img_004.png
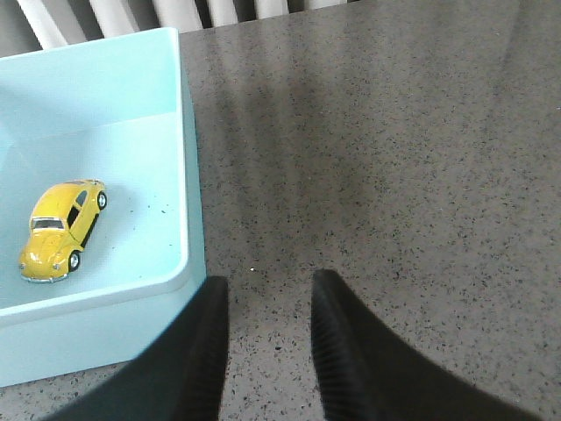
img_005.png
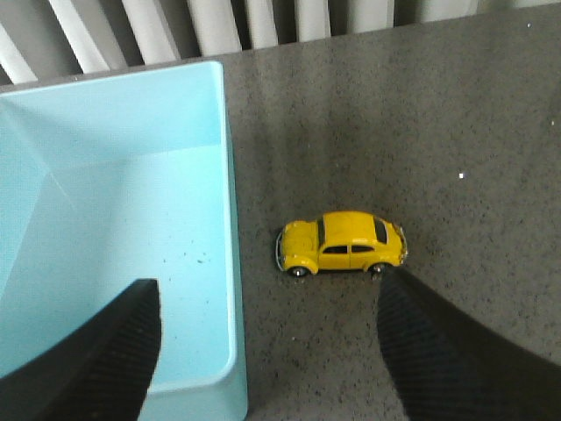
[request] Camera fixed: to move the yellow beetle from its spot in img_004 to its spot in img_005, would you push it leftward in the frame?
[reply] no
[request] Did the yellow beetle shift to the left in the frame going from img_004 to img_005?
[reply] no
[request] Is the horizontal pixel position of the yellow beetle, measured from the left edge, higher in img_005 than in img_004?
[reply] yes
